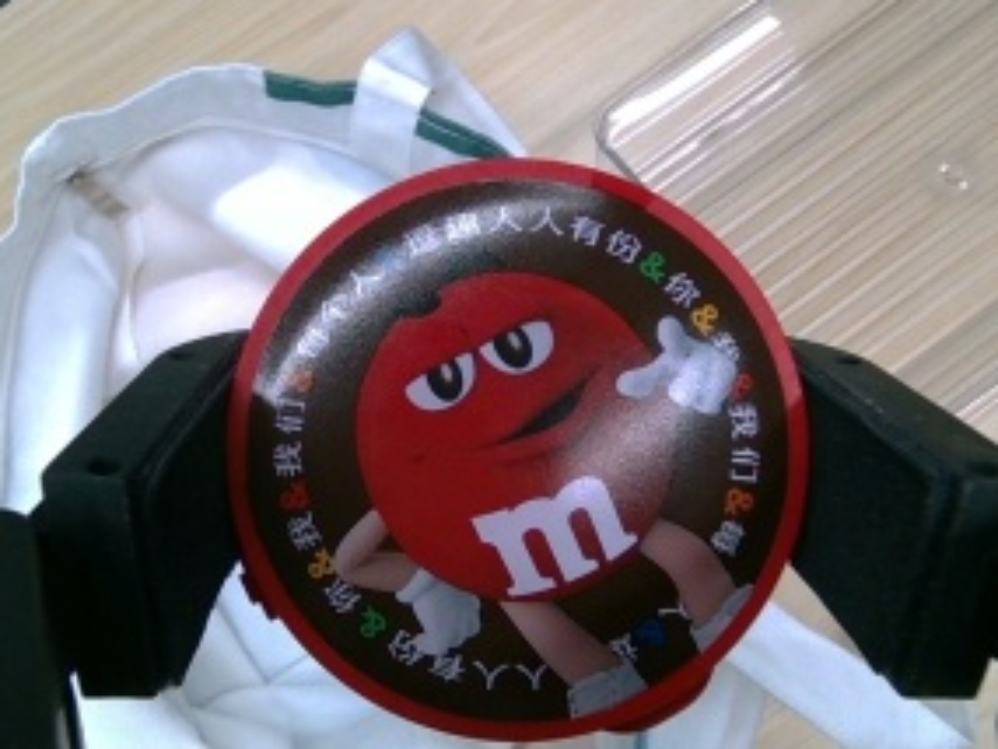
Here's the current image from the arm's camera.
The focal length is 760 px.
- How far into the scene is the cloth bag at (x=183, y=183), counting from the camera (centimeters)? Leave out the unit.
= 29.8
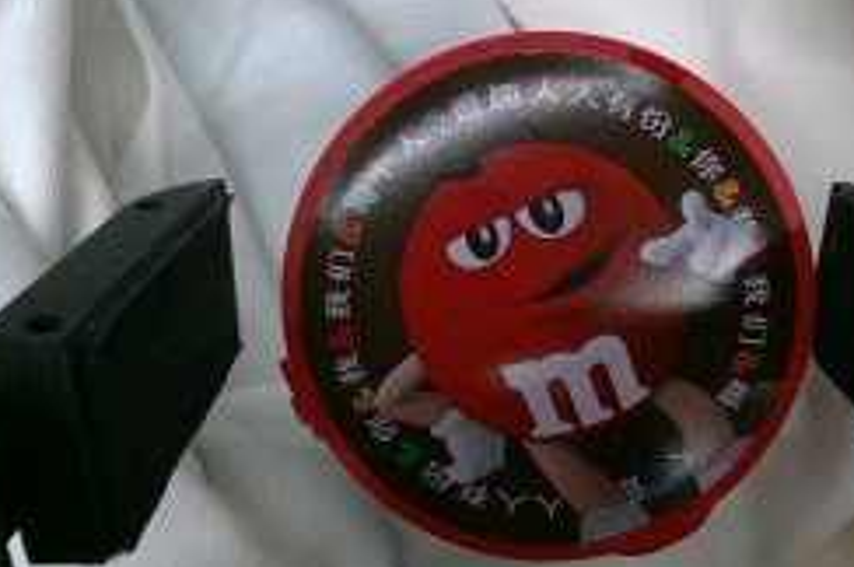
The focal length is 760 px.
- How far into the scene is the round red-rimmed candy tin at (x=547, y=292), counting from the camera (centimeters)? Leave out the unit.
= 7.7
